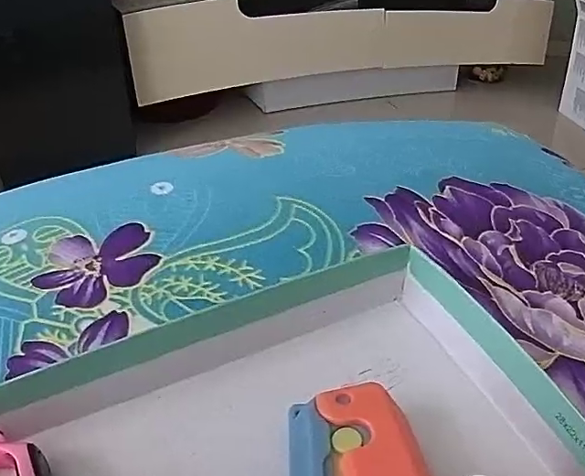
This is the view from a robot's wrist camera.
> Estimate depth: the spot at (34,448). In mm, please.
~177 millimetres.
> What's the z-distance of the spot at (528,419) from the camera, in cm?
~20.0 centimetres.
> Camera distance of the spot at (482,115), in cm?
~154.8 centimetres.
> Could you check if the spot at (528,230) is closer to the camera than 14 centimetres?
No.
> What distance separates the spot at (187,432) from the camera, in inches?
~8.0 inches.
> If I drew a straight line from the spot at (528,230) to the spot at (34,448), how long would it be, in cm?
~28.1 centimetres.
